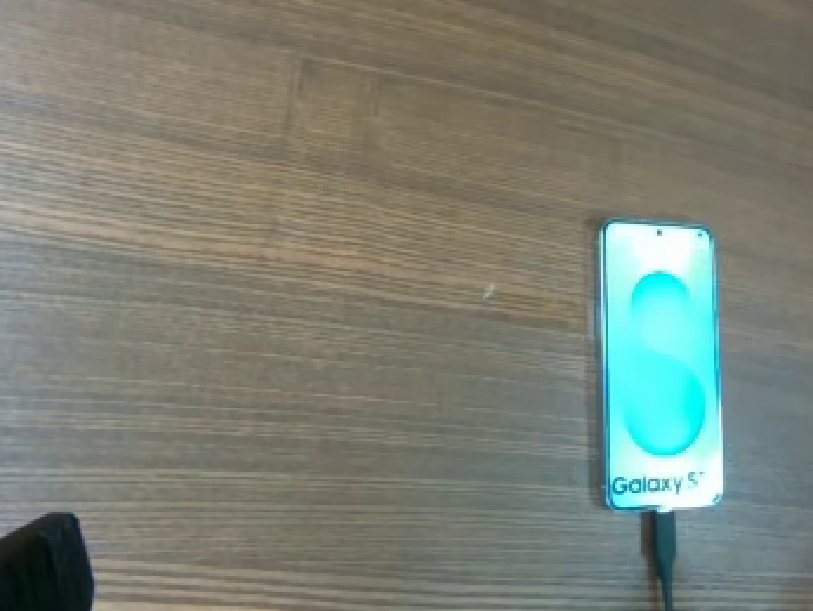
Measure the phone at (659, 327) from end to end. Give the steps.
Real span ~ 14.6 cm
Endpoints: (657, 221), (664, 509)
Span in pixels = sqrt((664 - 657)**2 + (509 - 221)**2) = 288 px
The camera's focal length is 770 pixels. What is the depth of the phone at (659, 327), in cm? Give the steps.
Distance from the camera = focal length * real span / span in pixels = 770 * 14.6 / 288 = 39.0 cm
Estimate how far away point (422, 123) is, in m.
0.367
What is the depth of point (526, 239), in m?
0.381
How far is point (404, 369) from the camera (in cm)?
34.9
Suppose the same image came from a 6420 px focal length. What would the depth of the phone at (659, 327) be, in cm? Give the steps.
Distance from the camera = focal length * real span / span in pixels = 6420 * 14.6 / 288 = 325.5 cm
